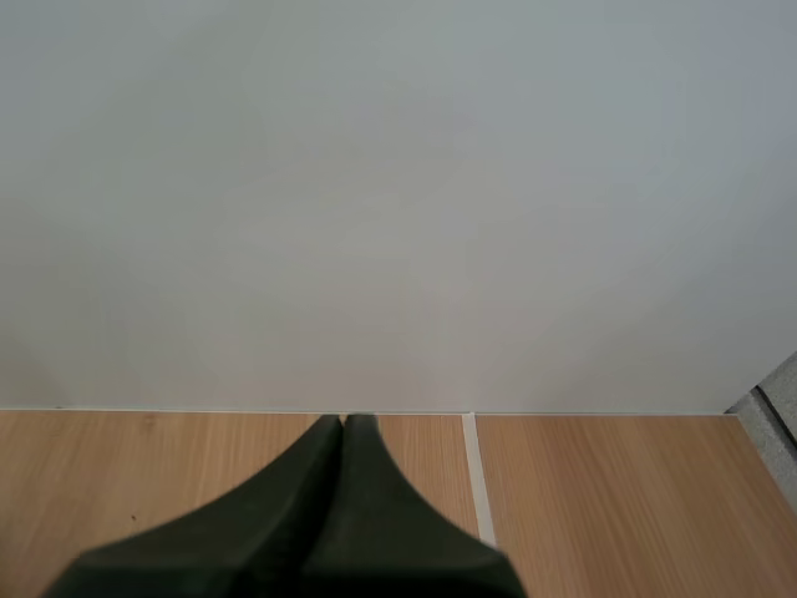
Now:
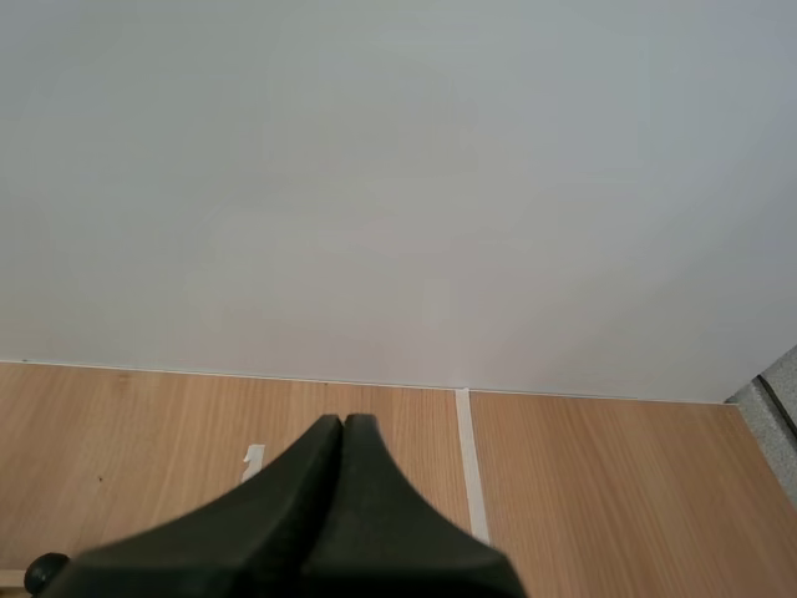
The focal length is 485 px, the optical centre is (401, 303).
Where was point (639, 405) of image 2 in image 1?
[640, 419]
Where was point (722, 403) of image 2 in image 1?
[722, 414]
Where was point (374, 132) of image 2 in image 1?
[368, 197]
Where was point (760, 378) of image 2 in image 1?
[758, 388]
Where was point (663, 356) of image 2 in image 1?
[659, 374]
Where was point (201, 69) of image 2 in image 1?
[210, 155]
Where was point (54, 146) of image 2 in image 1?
[83, 225]
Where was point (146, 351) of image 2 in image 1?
[169, 394]
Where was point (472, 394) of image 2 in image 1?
[478, 417]
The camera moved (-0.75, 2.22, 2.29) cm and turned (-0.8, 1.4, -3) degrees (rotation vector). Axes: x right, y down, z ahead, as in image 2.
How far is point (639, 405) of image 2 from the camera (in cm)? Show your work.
Same point in image 1: (640, 419)
Lens distortion: small
With the camera's turn undone = (640, 419) rotated by (0.8, -1.4, 3) degrees = (619, 422)
Shift in x = 619 - 639 = -20 px
Pixels from centre = 619 - 401 = 218 px
Depth = (focal length · move right - pixels from centre · move ahead) / shift = (485 · (-0.75) - 218 · 2.29) / (-20) = (-363.75 - 499.22) / (-20) = -862.97 / (-20) = 43.1 cm
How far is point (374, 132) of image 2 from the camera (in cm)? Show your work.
Same point in image 1: (368, 197)
Lens distortion: small
With the camera's turn undone = (368, 197) rotated by (0.8, -1.4, 3) degrees = (362, 188)
Shift in y = 188 - 132 = 56 px
Pixels from centre = 188 - 303 = -115 px
Depth = (focal length · move down - pixels from centre · move ahead) / shift = (485 · 2.22 - (-115) · 2.29) / 56 = (1076.7 - (-263.35)) / 56 = 1340.05 / 56 = 23.9 cm
